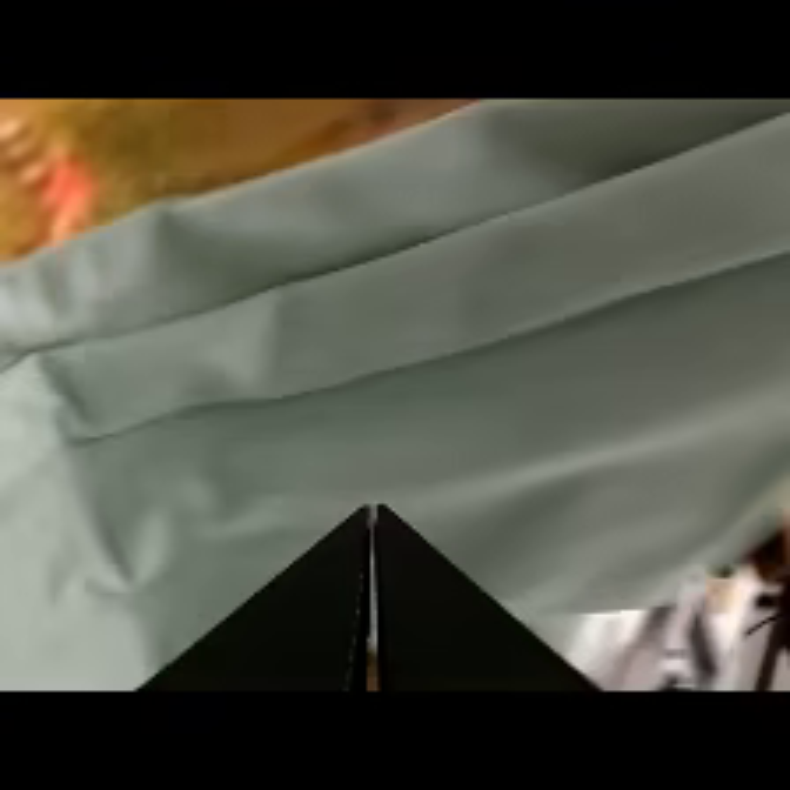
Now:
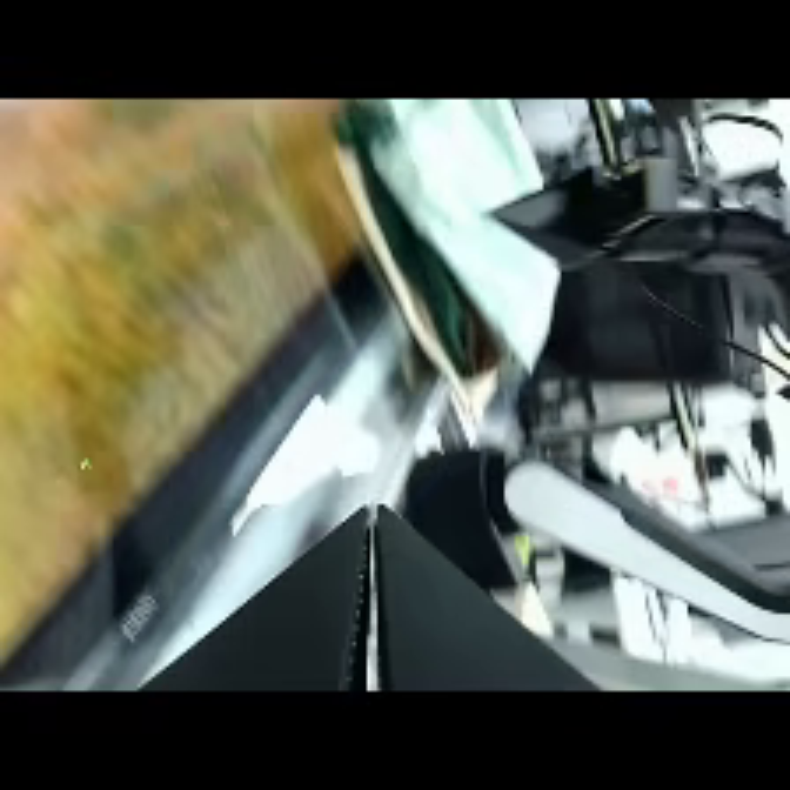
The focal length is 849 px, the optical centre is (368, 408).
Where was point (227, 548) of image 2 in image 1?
out of view
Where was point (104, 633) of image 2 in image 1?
out of view
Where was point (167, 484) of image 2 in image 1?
out of view
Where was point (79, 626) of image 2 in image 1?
out of view
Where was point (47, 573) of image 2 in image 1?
out of view
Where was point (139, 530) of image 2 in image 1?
out of view
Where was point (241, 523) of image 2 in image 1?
out of view
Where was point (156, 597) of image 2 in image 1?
out of view
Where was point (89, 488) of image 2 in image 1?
out of view
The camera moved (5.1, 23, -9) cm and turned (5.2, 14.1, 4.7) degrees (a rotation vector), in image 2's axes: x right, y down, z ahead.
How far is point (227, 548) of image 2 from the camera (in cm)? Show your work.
Same point in image 1: out of view, so can't triangulate
Depth: about 53.6 cm
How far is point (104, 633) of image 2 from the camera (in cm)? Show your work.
Same point in image 1: out of view, so can't triangulate
Depth: about 44.9 cm
